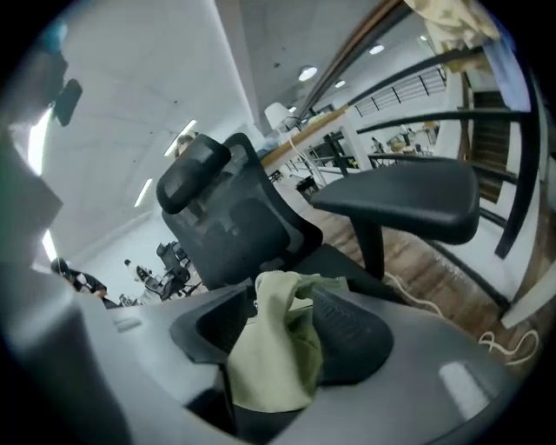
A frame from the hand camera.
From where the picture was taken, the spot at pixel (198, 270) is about 0.453 m away.
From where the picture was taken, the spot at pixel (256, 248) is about 0.445 m away.
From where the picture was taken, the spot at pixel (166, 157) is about 3.390 m away.
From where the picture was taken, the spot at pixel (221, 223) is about 0.456 m away.
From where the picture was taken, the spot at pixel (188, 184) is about 0.435 m away.
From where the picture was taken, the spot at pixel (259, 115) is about 3.058 m away.
